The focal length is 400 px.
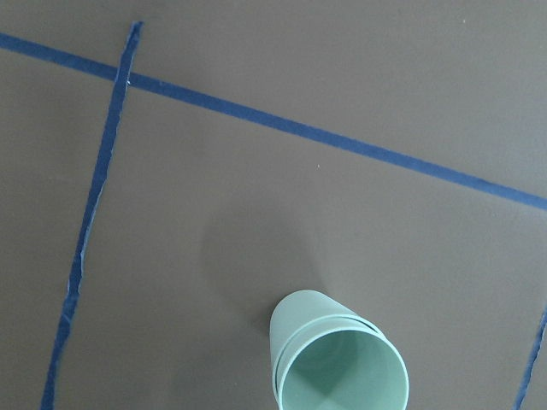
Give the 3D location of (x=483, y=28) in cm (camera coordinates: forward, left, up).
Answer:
(34.1, -18.0, 15.4)

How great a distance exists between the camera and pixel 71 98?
292 millimetres

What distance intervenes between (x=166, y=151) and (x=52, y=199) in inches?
3.54

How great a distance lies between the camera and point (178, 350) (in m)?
0.314

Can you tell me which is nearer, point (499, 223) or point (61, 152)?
point (61, 152)

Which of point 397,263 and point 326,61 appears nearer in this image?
point 326,61

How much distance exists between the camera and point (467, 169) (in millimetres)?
347

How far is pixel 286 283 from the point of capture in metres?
0.326

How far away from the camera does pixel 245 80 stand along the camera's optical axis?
311 mm

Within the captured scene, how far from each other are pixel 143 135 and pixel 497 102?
11.86 inches

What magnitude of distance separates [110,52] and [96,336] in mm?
214

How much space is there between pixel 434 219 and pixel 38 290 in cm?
32.3

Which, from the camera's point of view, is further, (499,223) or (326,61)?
(499,223)

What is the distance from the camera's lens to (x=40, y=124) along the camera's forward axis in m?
0.289

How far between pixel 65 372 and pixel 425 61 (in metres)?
0.380

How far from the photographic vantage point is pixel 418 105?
33.5 centimetres

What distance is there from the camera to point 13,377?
29.5 centimetres

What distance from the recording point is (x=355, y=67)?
0.325 meters

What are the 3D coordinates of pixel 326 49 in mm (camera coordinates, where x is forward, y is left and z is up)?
(320, -42, 127)

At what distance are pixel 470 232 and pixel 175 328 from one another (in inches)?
10.39

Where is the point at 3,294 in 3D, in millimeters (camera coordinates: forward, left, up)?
(292, 199, -64)
